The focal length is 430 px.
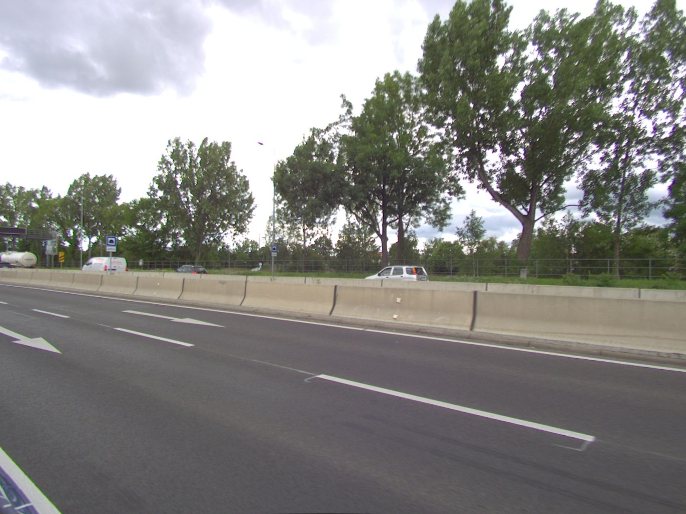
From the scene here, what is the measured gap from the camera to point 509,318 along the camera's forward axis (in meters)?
7.84

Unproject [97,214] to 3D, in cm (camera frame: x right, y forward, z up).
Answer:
(-4203, 7159, 703)

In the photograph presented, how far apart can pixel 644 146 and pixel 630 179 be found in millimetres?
2503

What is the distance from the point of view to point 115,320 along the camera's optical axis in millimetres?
10197

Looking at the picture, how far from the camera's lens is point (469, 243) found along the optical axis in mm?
38237

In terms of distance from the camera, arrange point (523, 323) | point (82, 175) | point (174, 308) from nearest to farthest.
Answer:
1. point (523, 323)
2. point (174, 308)
3. point (82, 175)

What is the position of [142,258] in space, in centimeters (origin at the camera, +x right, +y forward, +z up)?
(-3329, 6982, -23)

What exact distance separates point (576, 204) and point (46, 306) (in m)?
31.2

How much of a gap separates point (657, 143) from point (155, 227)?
5932cm

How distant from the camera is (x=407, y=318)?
29.5 ft

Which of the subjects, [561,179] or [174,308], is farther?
[561,179]

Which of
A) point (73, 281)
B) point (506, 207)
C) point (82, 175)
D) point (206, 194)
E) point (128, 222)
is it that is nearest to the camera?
point (73, 281)

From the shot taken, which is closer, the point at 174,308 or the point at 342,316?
the point at 342,316

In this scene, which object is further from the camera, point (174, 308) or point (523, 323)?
point (174, 308)

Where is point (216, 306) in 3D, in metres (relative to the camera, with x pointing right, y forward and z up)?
(-3.73, 12.42, -1.43)

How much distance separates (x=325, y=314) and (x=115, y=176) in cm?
7788

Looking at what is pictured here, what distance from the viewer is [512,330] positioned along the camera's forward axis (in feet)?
25.0

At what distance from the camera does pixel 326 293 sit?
34.9 feet

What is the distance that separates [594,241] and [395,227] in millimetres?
16707

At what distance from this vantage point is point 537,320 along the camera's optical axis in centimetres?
756

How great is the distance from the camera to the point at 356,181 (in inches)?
1067

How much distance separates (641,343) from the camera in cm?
649

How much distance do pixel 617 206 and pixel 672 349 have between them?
2444 centimetres
